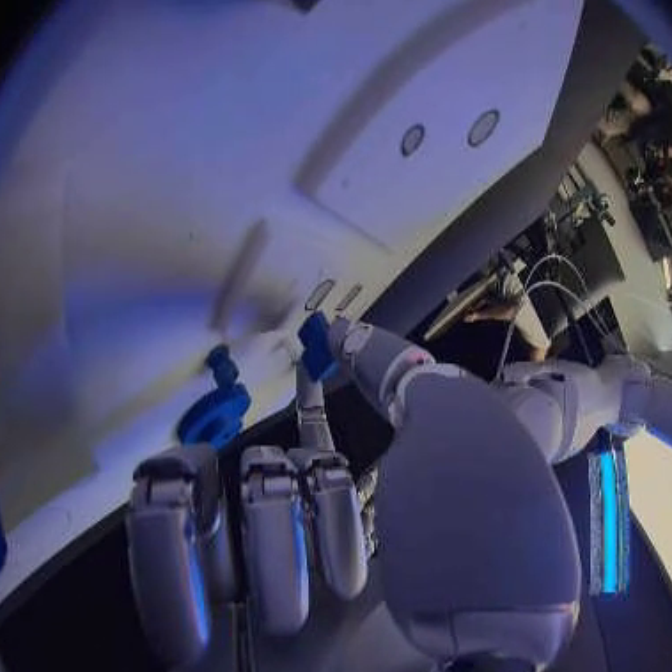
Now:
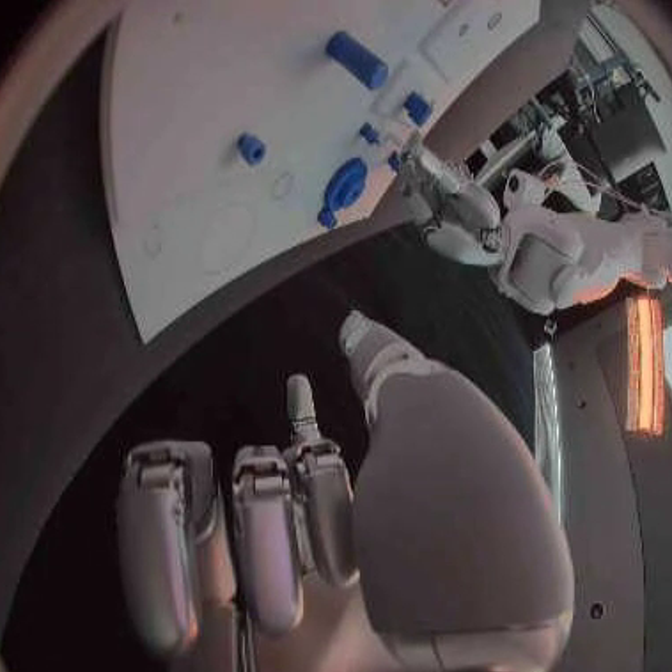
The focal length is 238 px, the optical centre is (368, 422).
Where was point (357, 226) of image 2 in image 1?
[271, 416]
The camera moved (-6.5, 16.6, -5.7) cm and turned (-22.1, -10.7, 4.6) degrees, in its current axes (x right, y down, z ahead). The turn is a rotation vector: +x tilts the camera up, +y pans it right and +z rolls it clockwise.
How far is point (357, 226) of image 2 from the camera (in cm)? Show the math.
In image 1: (271, 416)
Lens distortion: too large to triangulate
Depth by eye ≈ 39.0 cm
